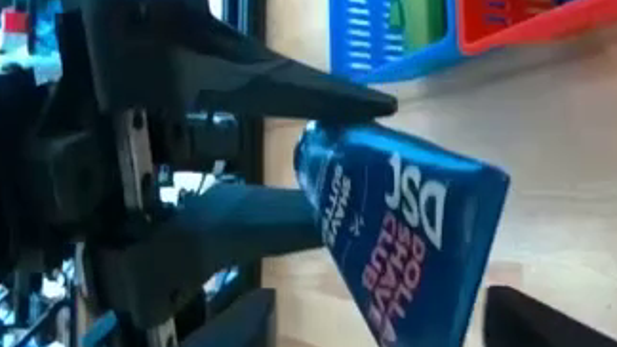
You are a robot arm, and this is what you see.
Q1. Along the viewing direction, how far away is the surface at column 145, row 319 (cm)?
A1. 18

Q2. how far away is the surface at column 534, row 50 from the surface at column 185, row 206
In cm, please.
A2. 21

Q3. Not the pixel distance, the real one: how far is the surface at column 475, row 115 from the surface at column 35, row 208 (cm)?
A3. 25

Q4. Measure how far the surface at column 145, row 319 and the surface at column 433, row 63 are from each other. In cm, please.
A4. 21

Q5. What's nearer the camera in this picture, the surface at column 157, row 132 or the surface at column 475, row 115?
A5. surface at column 157, row 132

